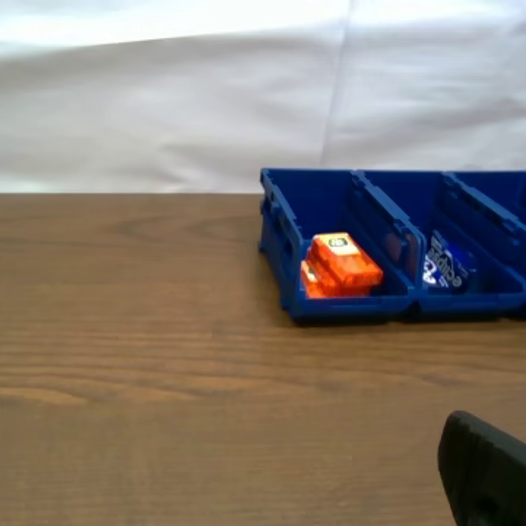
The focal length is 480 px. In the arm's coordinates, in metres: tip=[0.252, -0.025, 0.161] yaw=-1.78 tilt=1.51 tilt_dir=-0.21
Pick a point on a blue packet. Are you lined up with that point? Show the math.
Blue packet: at (450, 263)
Spot straight below the gripper: below the picture
Error right in the picture ≈ 0.209 m
Error up in the picture ≈ 0.313 m
Picture right, in the arm's axes = (cos(yaw), sin(yaw)) = (cos(-1.78), sin(-1.78)) = (-0.208, -0.978)
Picture up, in the arm's axes = (-sin(yaw), cos(yaw)) = (0.978, -0.208)
Move = error right × picture right + error up × picture up = 0.209 × (-0.208, -0.978) + 0.313 × (0.978, -0.208) = (0.263, -0.270) m
Target = tip + move = (0.252, -0.025) + (0.263, -0.270) = (0.515, -0.295) m
Distance to move = √(0.263² + (-0.270)²) = 0.377 m
Lined up (within 0.02 m)? 0.377 ≥ 0.02, so no
